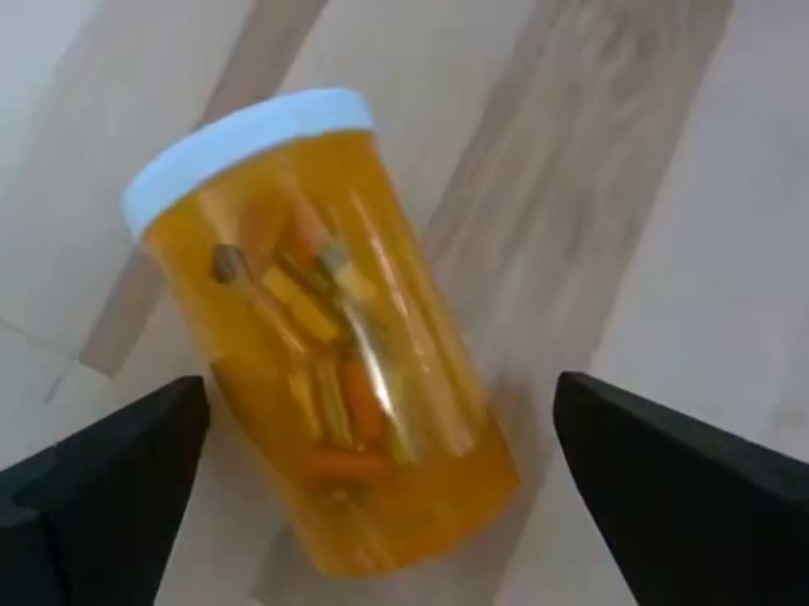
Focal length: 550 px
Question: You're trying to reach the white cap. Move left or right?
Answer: left

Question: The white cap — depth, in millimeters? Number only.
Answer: 89

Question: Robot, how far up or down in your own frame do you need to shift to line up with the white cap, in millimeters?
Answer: 54 up

